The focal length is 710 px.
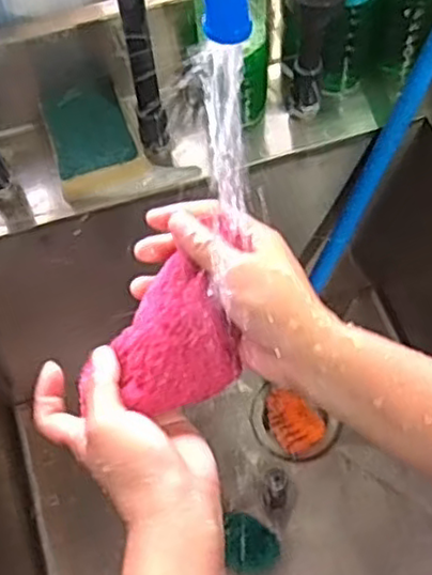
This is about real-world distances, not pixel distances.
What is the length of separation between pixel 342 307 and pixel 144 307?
2.008 ft

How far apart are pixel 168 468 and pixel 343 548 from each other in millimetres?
532

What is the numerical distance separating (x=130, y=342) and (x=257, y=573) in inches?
20.13

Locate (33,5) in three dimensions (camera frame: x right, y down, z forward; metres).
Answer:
(-0.154, -0.240, 0.623)

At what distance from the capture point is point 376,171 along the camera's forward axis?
69.4 cm

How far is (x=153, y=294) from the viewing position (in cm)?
42.9

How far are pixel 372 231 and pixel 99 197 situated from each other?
0.427 meters

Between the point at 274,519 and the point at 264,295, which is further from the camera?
the point at 274,519

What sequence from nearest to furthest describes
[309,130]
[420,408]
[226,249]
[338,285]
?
[420,408]
[226,249]
[309,130]
[338,285]

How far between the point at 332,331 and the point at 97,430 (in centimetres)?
14.1

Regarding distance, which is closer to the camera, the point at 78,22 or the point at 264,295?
the point at 264,295

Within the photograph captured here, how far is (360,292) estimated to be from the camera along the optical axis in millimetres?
990

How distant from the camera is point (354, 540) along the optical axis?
2.762 feet

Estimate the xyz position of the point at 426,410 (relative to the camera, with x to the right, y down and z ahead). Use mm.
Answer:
(113, 66, 369)

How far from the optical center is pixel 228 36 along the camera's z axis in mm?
291

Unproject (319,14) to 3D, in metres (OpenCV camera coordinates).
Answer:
(0.086, -0.225, 0.581)

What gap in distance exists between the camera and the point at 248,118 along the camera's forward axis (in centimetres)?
69.3

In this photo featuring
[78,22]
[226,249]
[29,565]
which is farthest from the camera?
[29,565]

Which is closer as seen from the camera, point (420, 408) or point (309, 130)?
point (420, 408)

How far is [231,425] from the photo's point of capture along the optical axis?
91.4cm

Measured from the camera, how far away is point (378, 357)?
38.1 cm

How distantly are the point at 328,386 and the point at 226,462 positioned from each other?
0.539 meters

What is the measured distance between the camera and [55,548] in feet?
2.793
